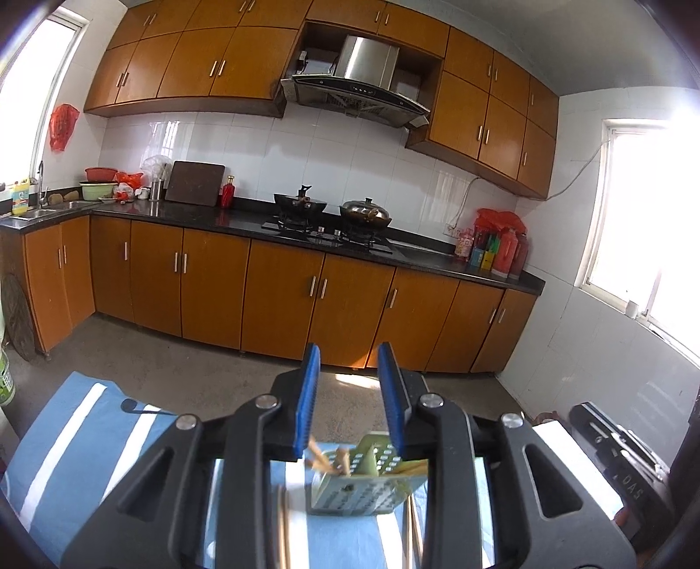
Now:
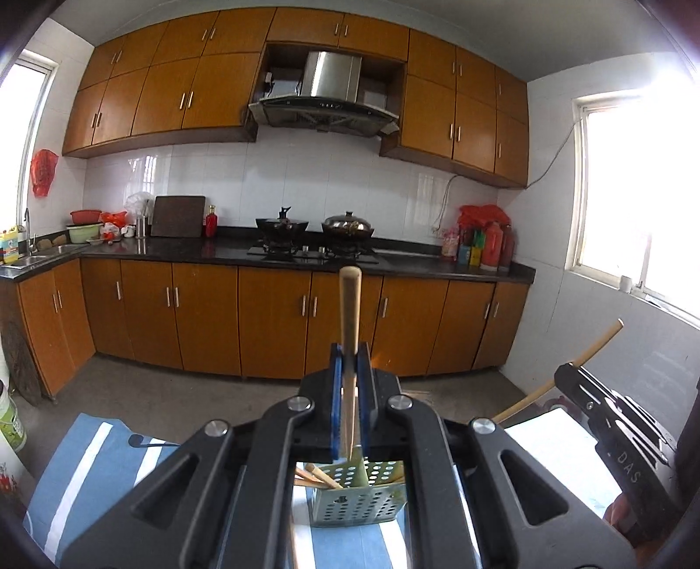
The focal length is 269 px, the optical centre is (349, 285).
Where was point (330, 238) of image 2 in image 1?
[347, 223]
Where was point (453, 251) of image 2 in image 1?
[466, 252]
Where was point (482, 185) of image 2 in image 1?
[502, 191]
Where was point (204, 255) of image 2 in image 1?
[217, 224]
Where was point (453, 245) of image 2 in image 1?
[467, 246]
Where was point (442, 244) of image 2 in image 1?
[456, 243]
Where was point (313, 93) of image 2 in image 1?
[347, 76]
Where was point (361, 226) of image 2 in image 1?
[379, 214]
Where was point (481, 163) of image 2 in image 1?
[505, 169]
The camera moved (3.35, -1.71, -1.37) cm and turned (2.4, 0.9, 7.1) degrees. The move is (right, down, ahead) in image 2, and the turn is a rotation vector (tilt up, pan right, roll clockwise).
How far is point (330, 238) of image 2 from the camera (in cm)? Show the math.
Match in image 1: (347, 223)
Lens distortion: small
Without the rotation = (347, 223) rotated by (-2.4, -0.9, -7.1) degrees = (336, 236)
Parallax in x = 336 - 330 = 6 px, too small to triangulate
Estimated depth: about 158.8 cm
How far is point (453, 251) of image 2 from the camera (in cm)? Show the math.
Match in image 1: (466, 252)
Lens distortion: too large to triangulate
Estimated depth: about 195.3 cm
